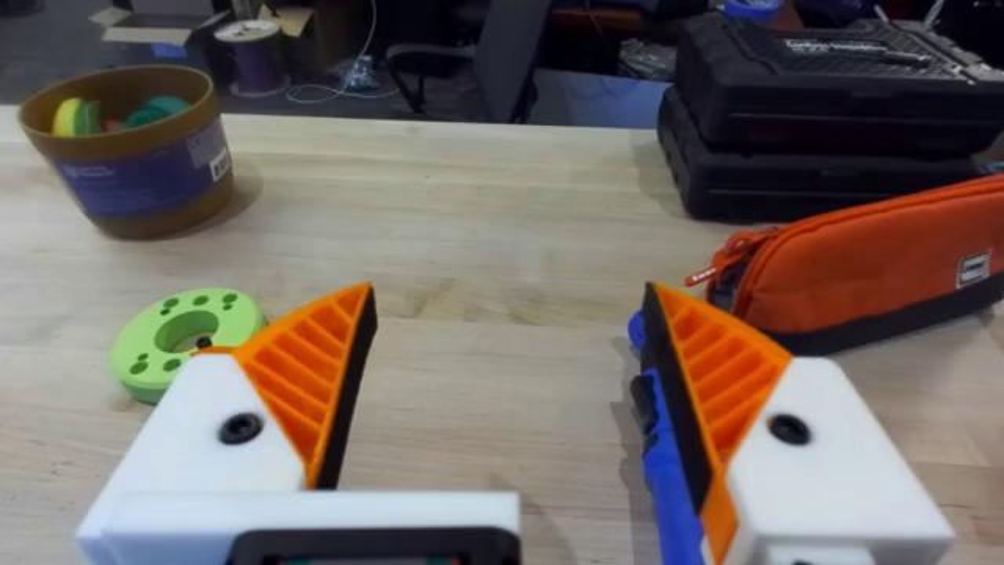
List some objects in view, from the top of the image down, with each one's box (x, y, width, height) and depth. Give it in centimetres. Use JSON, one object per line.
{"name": "black office chair", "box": [386, 0, 166, 122], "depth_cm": 128.6}
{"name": "cardboard box", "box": [259, 0, 113, 75], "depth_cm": 296.7}
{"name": "cardboard box", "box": [91, 8, 143, 80], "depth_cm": 275.1}
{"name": "black tool case", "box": [676, 14, 328, 143], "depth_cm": 42.6}
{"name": "cable spool", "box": [215, 20, 74, 77], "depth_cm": 278.2}
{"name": "brown bucket", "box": [19, 66, 215, 173], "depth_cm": 44.4}
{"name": "black tool case", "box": [657, 86, 328, 135], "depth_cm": 47.6}
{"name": "orange pencil case", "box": [686, 174, 318, 181], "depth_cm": 34.8}
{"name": "green tape roll", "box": [111, 289, 154, 114], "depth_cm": 35.2}
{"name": "blue tool", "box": [628, 312, 76, 253], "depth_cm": 25.1}

